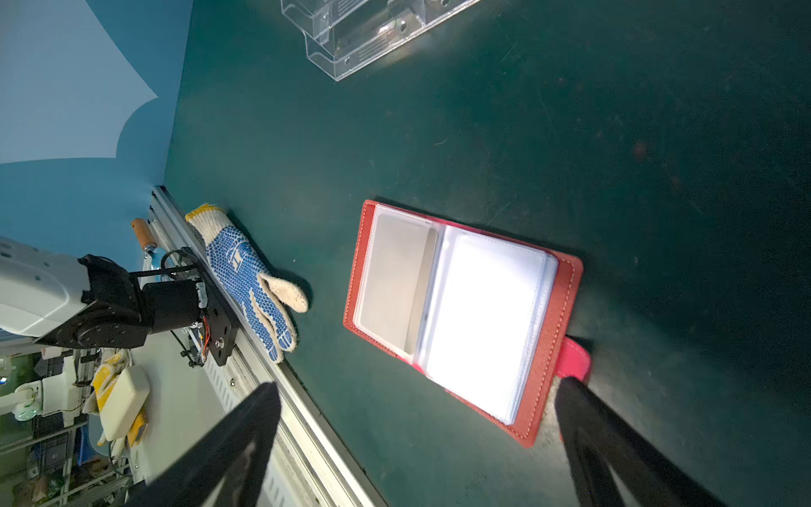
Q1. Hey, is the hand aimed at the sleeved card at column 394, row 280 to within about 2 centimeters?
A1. no

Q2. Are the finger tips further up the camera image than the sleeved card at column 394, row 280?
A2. No.

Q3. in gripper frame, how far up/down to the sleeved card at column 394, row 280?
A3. Go 3.0 centimeters down.

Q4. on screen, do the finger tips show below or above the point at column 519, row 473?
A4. In the photo, the finger tips are above the point at column 519, row 473.

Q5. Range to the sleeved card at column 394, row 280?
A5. Looks like 21.2 centimeters.

